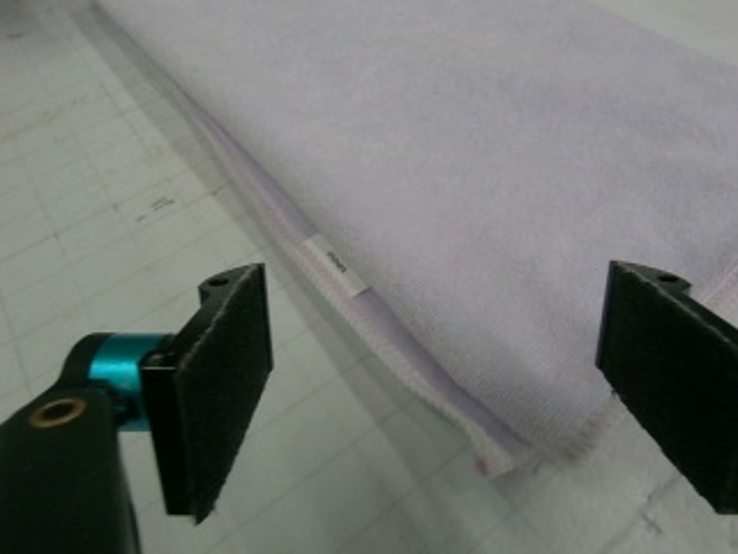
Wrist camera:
Could you estimate how much farther the spot at pixel (718,245) is from the camera than the spot at pixel (365,511)? Use centimeters. No need to be exact. Write numbers in words.

four centimetres

Could you estimate how much farther the spot at pixel (81,125) is from the camera than the spot at pixel (501,213)? Use centimeters. No need to be exact. Write numbers in words.

five centimetres

Could you estimate how much farther the spot at pixel (65,174) is from the camera than the spot at pixel (400,455)? Use centimeters. No need to be exact. Write numbers in words.

eight centimetres

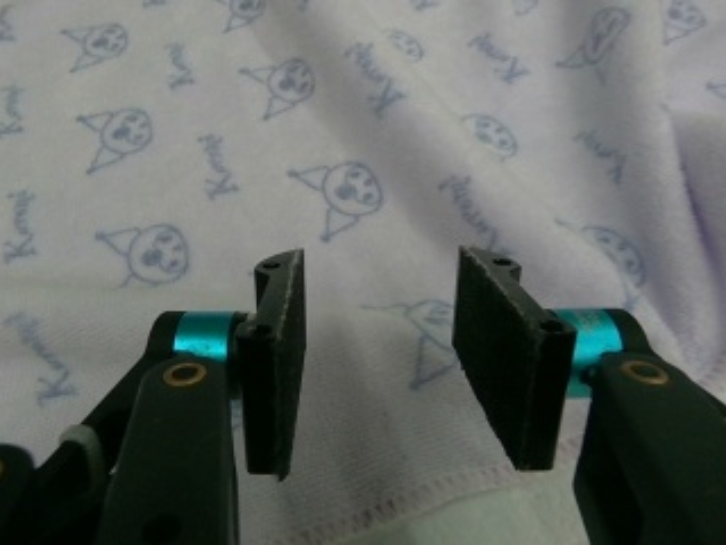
Could you estimate how much farther the spot at pixel (169,241) is from the camera than the spot at pixel (563,516)? Use centimeters. No need to be exact. Write numbers in words.

four centimetres

Could you estimate how much farther the spot at pixel (693,116) is from the camera than the spot at pixel (359,514)? Use centimeters. No need to be exact. Write numbers in words.

five centimetres

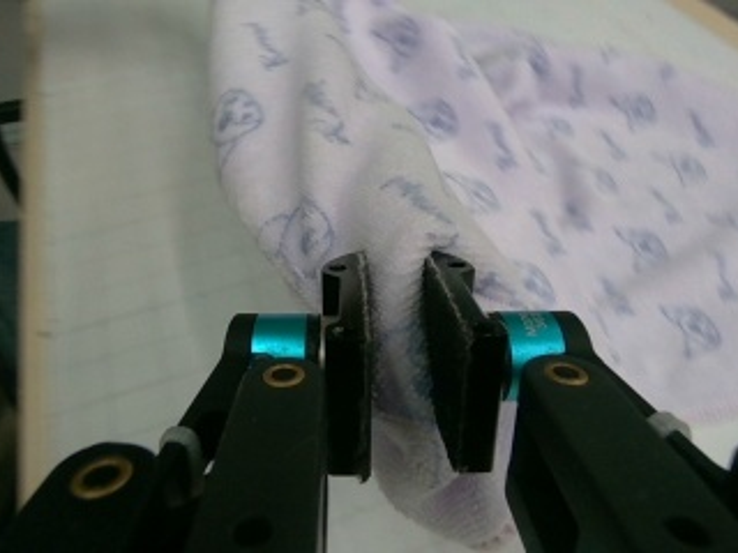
Could you estimate how much farther the spot at pixel (494,79) is from the camera than the spot at pixel (485,436)? Use centimeters. No need to be exact. Write numbers in words.

twenty-four centimetres

Could you estimate how much farther the spot at pixel (554,114) is from the camera than the spot at pixel (342,418)? Use centimeters. No need to be exact. Write numbers in words.

twenty-five centimetres

